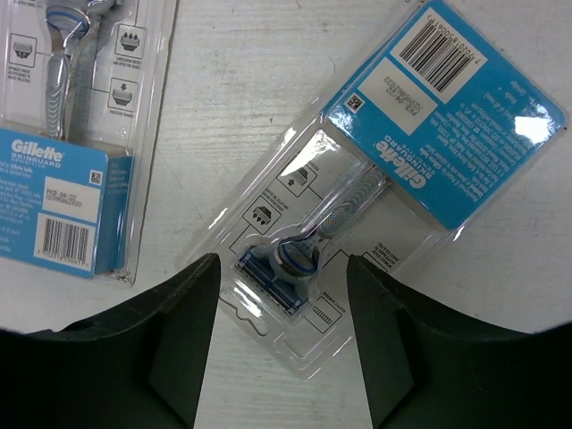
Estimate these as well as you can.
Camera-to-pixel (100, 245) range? Pixel (100, 245) sits about 18.5 cm away.
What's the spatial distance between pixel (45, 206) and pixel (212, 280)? They're about 11.2 cm apart.
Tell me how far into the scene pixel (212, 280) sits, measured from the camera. I'd estimate 13.5 cm.
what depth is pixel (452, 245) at It's roughly 18.1 cm from the lens.
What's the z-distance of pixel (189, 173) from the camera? It's roughly 19.3 cm from the lens.
